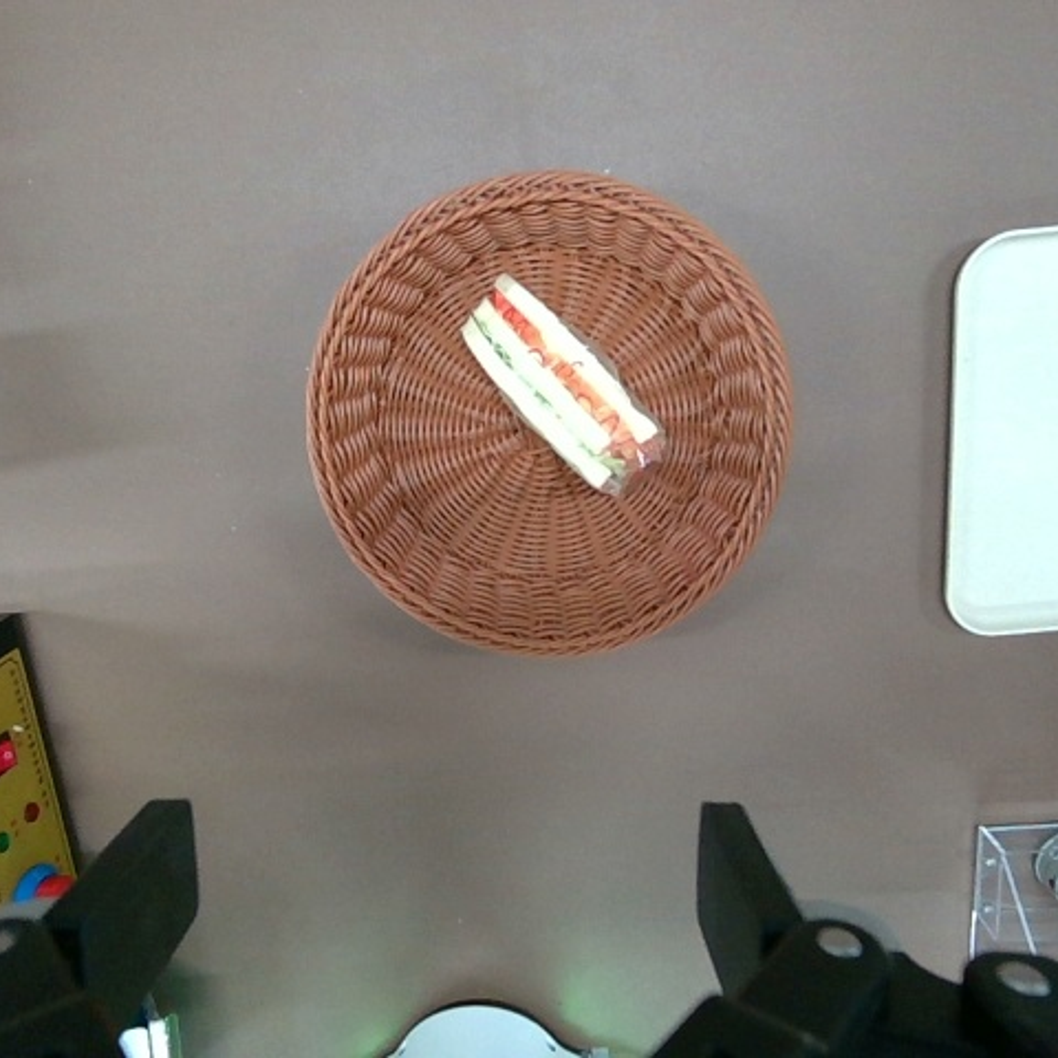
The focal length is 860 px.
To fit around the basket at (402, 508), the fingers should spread 29.0cm.
